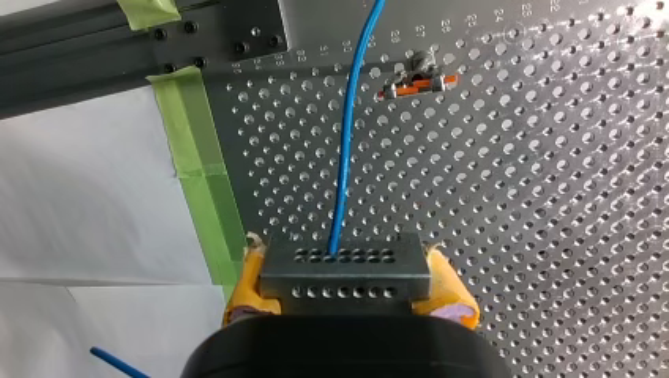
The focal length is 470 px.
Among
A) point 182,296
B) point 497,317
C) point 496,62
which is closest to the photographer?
point 496,62

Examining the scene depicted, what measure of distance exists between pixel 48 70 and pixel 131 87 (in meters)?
0.089

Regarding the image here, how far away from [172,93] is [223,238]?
0.147 metres

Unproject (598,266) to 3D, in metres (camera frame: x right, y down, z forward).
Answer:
(0.229, 0.057, 0.416)

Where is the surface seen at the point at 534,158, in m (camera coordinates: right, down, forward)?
(0.164, -0.037, 0.396)

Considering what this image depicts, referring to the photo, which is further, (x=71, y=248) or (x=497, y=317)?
(x=71, y=248)

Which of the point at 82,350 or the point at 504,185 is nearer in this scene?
the point at 504,185

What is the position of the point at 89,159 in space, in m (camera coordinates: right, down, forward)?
(-0.249, -0.043, 0.480)

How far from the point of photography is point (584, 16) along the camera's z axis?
35.5 centimetres

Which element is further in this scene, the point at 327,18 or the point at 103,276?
the point at 103,276

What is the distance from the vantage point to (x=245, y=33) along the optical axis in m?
0.402

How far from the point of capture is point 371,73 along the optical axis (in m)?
0.397

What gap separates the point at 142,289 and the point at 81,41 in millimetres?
259

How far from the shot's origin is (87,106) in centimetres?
45.9

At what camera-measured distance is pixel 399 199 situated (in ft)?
1.408

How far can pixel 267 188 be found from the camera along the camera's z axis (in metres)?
0.451

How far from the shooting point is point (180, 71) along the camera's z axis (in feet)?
1.399

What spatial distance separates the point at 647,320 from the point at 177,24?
49.0 centimetres

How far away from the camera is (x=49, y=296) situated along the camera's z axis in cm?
56.1

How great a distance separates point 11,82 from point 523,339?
557mm

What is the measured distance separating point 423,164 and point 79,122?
1.097ft

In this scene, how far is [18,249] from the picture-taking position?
21.64 inches

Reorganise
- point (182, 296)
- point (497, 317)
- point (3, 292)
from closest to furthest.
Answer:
1. point (497, 317)
2. point (182, 296)
3. point (3, 292)
